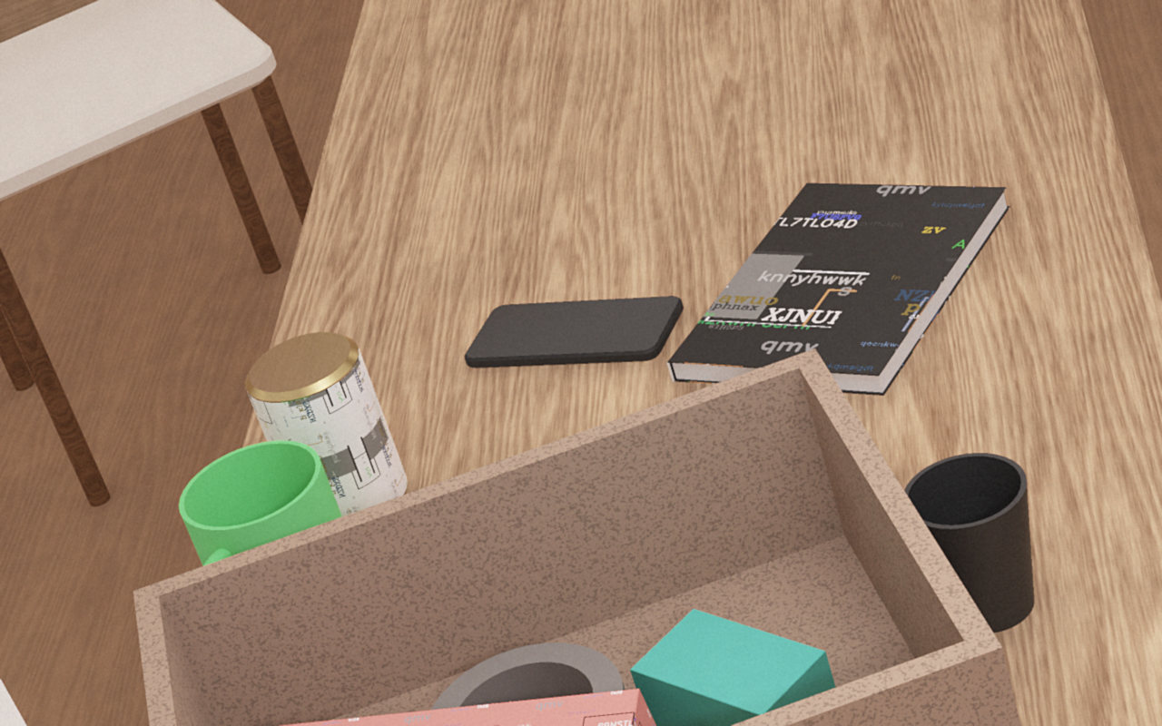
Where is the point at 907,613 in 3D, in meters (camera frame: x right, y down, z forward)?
(0.170, 0.130, 1.385)

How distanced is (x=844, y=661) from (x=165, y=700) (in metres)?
0.362

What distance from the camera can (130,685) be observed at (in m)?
2.984

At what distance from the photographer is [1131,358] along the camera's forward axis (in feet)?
5.257

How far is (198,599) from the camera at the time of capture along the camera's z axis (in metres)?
1.454

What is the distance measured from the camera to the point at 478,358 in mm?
1796

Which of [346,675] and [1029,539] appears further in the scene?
[346,675]

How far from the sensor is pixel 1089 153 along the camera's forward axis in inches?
71.76

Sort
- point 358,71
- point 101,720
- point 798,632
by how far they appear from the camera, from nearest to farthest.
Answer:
1. point 798,632
2. point 358,71
3. point 101,720

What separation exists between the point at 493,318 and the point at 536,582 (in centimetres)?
37.6

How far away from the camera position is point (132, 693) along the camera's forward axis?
2.969 meters

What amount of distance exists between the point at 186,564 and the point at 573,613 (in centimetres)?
172.0

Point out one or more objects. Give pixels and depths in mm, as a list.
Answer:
- cup (981, 530): 1375 mm
- can (329, 415): 1626 mm

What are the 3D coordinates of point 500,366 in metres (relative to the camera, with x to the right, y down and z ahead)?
(-0.054, 0.002, 1.792)

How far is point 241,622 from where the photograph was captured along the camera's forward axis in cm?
146.7

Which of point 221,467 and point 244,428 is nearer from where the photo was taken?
point 221,467

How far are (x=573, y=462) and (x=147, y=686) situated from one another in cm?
26.3

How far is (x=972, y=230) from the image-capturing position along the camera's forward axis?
1.748 meters
